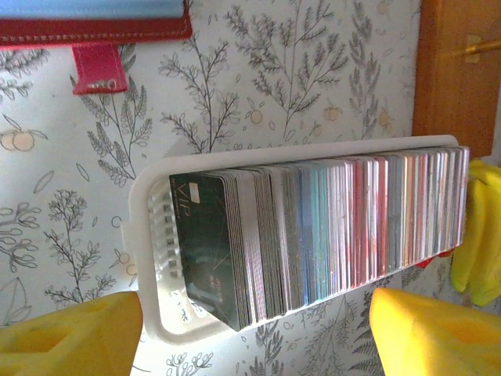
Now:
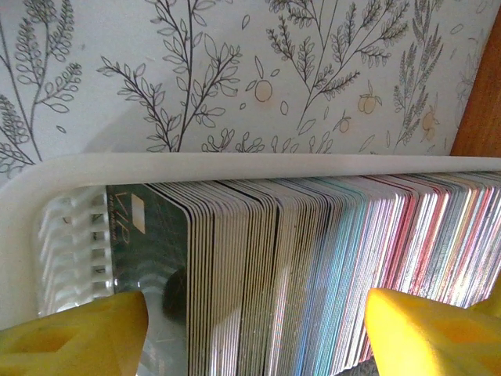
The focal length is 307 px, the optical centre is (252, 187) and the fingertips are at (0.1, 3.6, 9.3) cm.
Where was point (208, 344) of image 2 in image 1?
[243, 258]
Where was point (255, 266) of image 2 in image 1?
[263, 208]
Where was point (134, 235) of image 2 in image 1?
[193, 207]
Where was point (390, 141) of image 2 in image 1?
[355, 137]
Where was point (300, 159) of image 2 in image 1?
[280, 150]
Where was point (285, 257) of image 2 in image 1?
[279, 203]
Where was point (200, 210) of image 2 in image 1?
[228, 177]
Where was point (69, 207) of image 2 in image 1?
[151, 202]
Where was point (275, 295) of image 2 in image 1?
[278, 228]
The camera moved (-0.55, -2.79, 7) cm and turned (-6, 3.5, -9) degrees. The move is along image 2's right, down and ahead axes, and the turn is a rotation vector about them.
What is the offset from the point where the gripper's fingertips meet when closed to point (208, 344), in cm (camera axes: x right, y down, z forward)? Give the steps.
Match in image 1: (243, 258)
Lens distortion: small
Corrected for the turn = (243, 258) rotated by (6, -3.5, 9) degrees = (216, 221)
Shift in y = 221 − 344 = -123 px
Pixels from centre = 221 − 187 = 34 px
Depth = (focal length × move down − pixels from centre × move ahead) ÷ shift = (307 × (-2.79) − 34 × 7) ÷ (-123) = (-856.53 − 238) ÷ (-123) = -1094.53 ÷ (-123) = 8.9 cm
Right of the camera = (x − centre x) × depth ÷ focal length = (208 − 252) × 8.9 ÷ 307 = -1.3 cm
Down from the camera = (y − centre y) × depth ÷ focal length = (344 − 187) × 8.9 ÷ 307 = 4.6 cm
From the fingertips = (right, down, depth) − fingertips = (-1.3, 4.6, 8.9) − (0.1, 3.6, 9.3) = (-1.4, 1.0, -0.4) cm
Would the fingertips close on that exact spot? yes
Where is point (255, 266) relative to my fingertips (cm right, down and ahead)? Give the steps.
Match in image 1: (263, 208)
Lens distortion: small
Corrected for the turn = (263, 208) rotated by (6, -3.5, 9) degrees = (243, 176)
Shift in y = 176 − 266 = -90 px
Pixels from centre = 176 − 187 = -11 px
Depth = (focal length × move down − pixels from centre × move ahead) ÷ shift = (307 × (-2.79) − (-11) × 7) ÷ (-90) = (-856.53 − (-77)) ÷ (-90) = -779.53 ÷ (-90) = 8.7 cm
Right of the camera = (x − centre x) × depth ÷ focal length = (255 − 252) × 8.7 ÷ 307 = 0.1 cm
Down from the camera = (y − centre y) × depth ÷ focal length = (266 − 187) × 8.7 ÷ 307 = 2.2 cm
From the fingertips = (right, down, depth) − fingertips = (0.1, 2.2, 8.7) − (0.1, 3.6, 9.3) = (0.0, -1.4, -0.6) cm
Would the fingertips close on that exact spot? maybe
